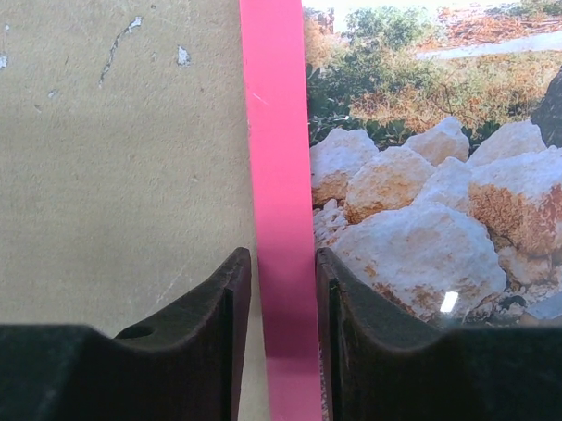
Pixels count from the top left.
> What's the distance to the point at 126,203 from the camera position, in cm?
16.3
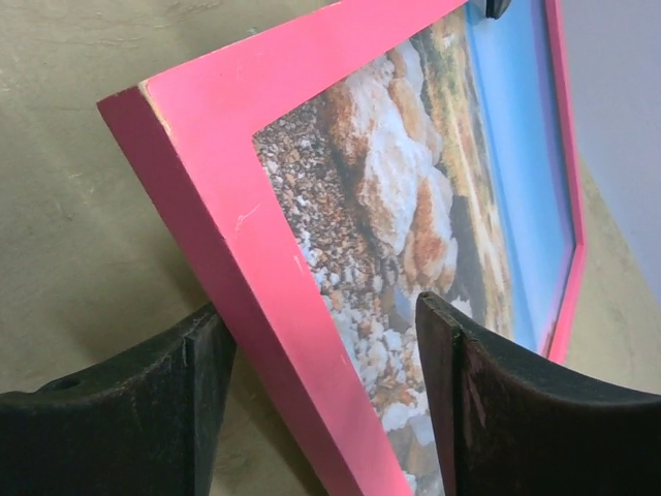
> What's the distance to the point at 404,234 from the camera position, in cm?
18.4
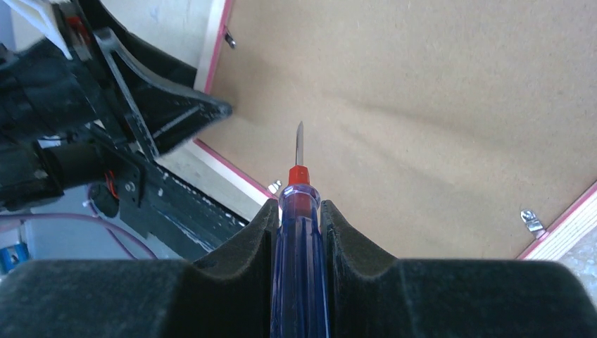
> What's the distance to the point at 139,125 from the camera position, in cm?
22.6
